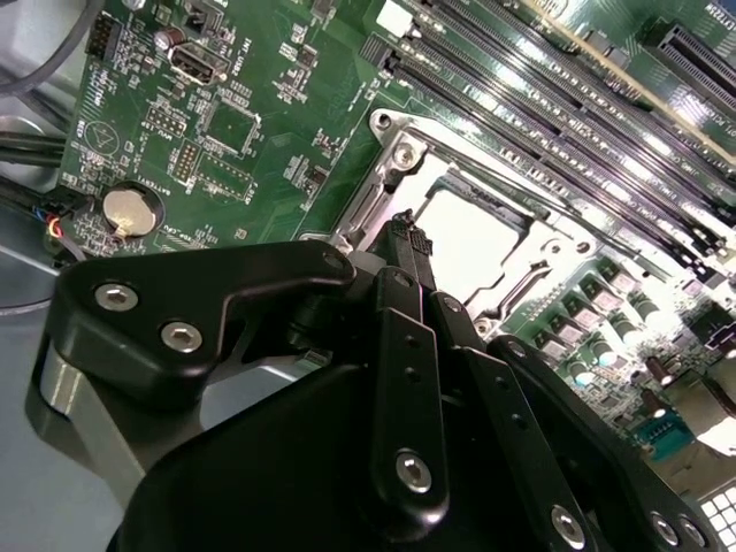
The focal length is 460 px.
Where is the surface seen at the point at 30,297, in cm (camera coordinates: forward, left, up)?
(17.4, 13.0, -0.9)

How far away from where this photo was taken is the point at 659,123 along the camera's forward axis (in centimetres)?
15.3

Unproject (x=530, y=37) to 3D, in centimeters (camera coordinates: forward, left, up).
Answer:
(14.1, -5.1, 7.4)

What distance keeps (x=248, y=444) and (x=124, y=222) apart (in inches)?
5.61

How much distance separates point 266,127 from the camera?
0.529ft

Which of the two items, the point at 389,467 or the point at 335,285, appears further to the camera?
the point at 335,285

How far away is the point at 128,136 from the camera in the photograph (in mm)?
164

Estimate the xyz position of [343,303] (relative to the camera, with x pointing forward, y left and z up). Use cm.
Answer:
(10.9, 0.6, -0.7)

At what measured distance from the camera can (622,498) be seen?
8.1 centimetres

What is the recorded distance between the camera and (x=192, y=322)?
7.4 cm

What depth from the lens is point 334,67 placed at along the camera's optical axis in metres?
0.151

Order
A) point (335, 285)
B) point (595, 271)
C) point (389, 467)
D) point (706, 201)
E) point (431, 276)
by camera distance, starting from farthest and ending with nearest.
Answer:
point (595, 271) → point (706, 201) → point (431, 276) → point (335, 285) → point (389, 467)

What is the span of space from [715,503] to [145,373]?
9.81 inches

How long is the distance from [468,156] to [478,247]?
0.115ft

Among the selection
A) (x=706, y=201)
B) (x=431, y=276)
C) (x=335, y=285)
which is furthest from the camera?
(x=706, y=201)

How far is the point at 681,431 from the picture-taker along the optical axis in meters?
0.221

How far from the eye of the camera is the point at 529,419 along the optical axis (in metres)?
0.086

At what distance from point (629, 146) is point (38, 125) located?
0.224 metres

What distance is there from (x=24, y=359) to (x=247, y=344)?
10.9 centimetres

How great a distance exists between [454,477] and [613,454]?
0.037m

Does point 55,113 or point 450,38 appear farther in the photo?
point 55,113

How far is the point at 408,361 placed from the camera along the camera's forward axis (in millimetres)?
86
